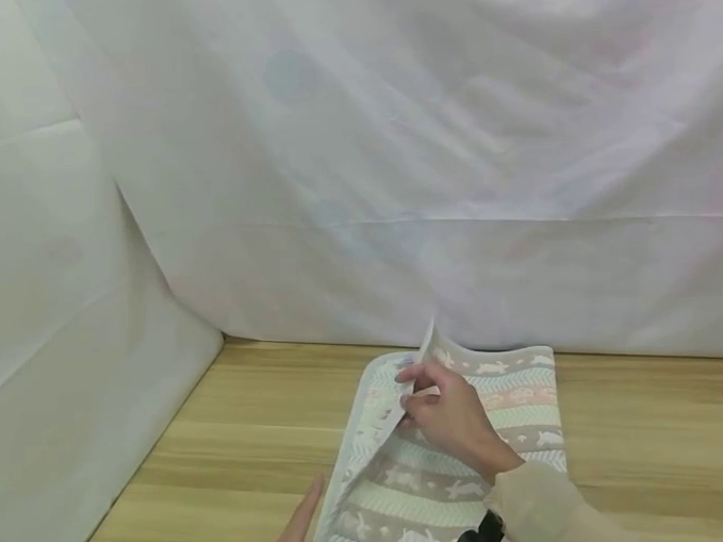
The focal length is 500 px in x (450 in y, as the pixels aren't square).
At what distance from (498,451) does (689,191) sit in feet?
1.22

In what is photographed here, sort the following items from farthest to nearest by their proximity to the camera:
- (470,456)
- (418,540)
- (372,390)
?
(372,390)
(418,540)
(470,456)

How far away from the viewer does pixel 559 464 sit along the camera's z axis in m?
0.50

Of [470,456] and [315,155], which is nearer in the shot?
[470,456]

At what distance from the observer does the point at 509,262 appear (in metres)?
0.60

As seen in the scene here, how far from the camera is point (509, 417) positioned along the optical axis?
560 mm

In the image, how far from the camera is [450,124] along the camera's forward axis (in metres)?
0.54

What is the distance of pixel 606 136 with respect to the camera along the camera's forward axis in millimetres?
490

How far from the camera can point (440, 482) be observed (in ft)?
1.72

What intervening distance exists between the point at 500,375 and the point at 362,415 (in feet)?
0.61

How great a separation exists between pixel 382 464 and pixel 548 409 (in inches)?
8.06

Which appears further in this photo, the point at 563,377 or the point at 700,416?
the point at 563,377

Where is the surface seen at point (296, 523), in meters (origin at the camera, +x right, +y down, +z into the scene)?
(-0.053, 0.239, 0.436)

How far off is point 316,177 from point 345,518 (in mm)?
400

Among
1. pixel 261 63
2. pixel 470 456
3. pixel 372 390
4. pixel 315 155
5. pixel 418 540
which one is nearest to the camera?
pixel 470 456

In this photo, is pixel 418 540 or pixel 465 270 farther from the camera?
pixel 465 270

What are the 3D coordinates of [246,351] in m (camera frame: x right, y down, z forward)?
(-0.162, 0.131, 0.770)

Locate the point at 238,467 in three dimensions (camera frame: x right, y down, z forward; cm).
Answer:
(-13.9, 25.6, 61.4)

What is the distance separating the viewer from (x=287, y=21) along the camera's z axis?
19.75 inches

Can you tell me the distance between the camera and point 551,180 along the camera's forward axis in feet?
1.74

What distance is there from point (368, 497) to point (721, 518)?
1.159ft

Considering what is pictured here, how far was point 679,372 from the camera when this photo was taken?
586 millimetres

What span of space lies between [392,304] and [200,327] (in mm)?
272
